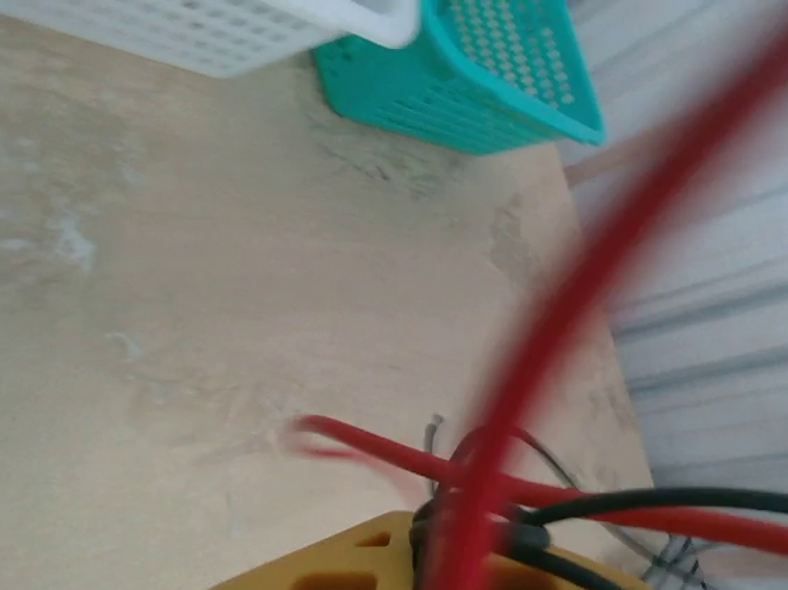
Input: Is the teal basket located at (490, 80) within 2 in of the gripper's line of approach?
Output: no
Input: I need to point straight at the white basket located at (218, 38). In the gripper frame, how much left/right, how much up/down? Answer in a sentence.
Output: In the gripper's own frame, pointing the fingers straight at the white basket located at (218, 38) calls for a shift of 3 in left and 3 in up.
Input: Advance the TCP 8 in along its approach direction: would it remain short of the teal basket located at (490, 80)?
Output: yes
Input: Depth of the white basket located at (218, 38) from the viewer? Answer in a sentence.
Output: From the viewpoint of this photo, the white basket located at (218, 38) is 9 in away.
